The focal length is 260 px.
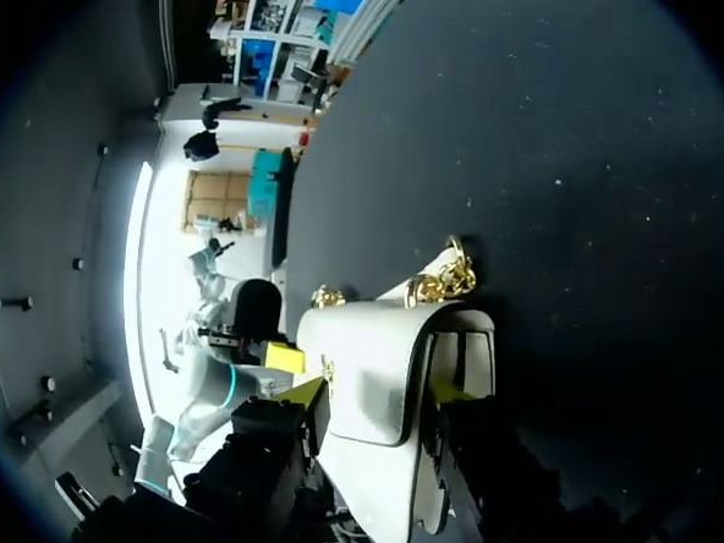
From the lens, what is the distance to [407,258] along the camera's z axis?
0.564ft

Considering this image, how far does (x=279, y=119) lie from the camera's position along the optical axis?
2.865 meters

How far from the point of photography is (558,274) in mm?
77

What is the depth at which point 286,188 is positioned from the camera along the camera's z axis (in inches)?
52.86

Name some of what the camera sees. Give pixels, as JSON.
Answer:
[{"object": "gold chain", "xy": [445, 279]}, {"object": "bag", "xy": [377, 380]}]

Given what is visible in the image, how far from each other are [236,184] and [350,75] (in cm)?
308.5

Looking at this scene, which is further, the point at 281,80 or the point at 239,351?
the point at 281,80

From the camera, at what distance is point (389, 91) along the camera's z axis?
21.0 cm

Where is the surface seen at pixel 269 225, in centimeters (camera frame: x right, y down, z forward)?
(-56.9, -28.4, 151.0)

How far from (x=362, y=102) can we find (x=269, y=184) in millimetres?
1189

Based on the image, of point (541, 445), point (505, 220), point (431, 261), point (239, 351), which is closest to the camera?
point (541, 445)

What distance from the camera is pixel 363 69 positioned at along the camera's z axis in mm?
285

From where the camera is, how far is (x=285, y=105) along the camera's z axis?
9.394 feet

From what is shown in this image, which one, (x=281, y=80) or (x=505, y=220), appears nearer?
(x=505, y=220)

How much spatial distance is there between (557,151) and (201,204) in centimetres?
341.5

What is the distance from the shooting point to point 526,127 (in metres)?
0.087

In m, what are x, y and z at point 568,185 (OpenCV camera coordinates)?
(0.078, -0.034, 0.072)

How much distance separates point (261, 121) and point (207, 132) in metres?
0.726
